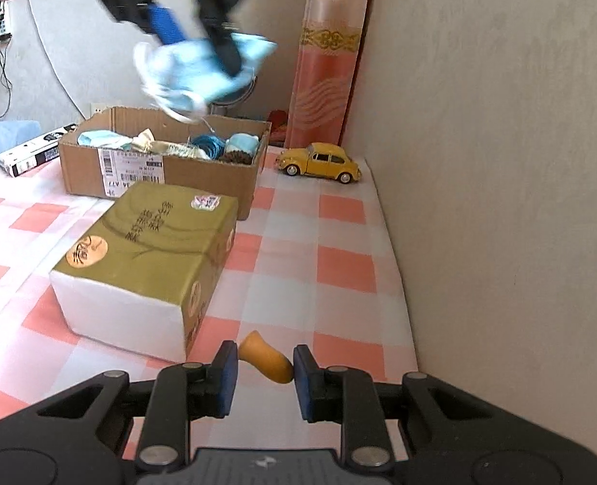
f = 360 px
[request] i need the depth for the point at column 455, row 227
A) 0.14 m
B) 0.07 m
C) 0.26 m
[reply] C
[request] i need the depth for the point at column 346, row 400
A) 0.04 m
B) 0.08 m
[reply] B
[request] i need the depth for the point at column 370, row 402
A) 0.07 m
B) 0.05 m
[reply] A
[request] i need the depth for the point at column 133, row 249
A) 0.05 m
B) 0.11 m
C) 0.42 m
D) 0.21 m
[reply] D
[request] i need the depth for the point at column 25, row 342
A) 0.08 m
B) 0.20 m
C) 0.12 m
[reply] B
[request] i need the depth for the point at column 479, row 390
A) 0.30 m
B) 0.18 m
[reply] B
